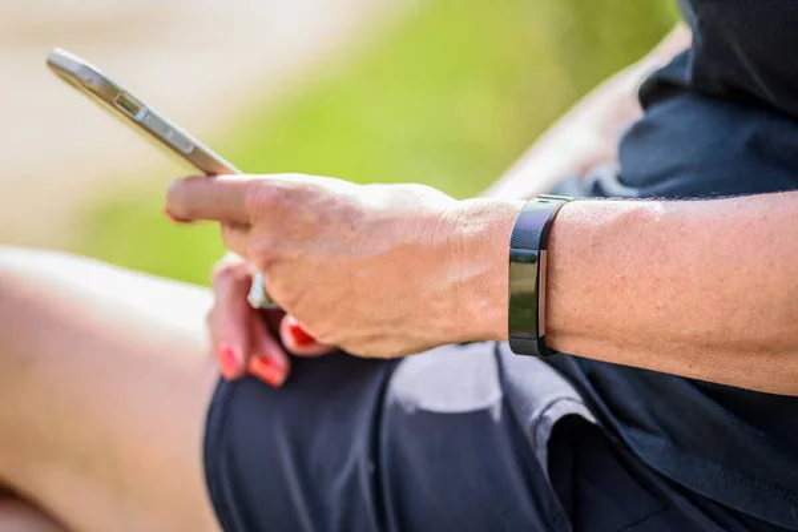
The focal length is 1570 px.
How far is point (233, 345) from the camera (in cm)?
71.7
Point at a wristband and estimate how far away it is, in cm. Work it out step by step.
Location: (531, 275)
Edge pixels: (523, 354), (539, 196)
Span in the image = √((539 - 523)² + (354 - 196)²) = 159 px
True span ≈ 6.2 cm
Distance from the camera = focal length · true span / span in the image = 1570 · 6.2 / 159 = 61.2 cm
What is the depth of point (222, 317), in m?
0.73
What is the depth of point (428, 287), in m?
0.65
